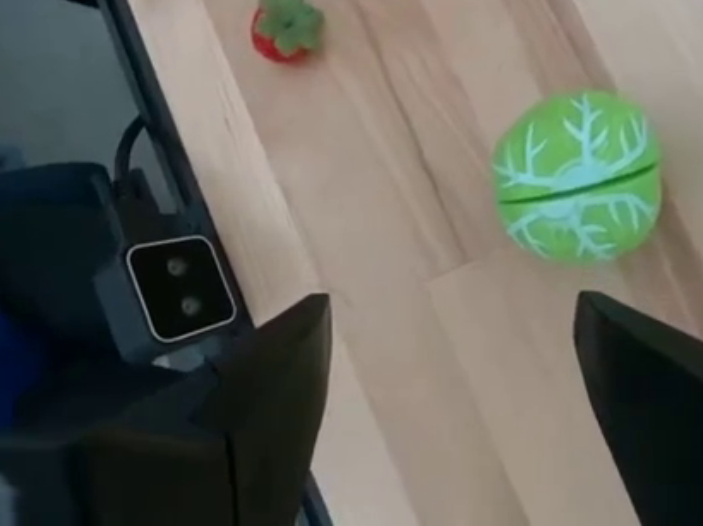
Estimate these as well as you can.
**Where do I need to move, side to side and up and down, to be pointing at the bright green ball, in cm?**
right by 3.8 centimetres and up by 2.0 centimetres

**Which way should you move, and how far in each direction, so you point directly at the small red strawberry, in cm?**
left by 5.5 centimetres and up by 5.3 centimetres

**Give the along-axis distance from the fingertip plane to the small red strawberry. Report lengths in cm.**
13.8 centimetres

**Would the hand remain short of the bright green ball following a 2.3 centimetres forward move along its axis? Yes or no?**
yes

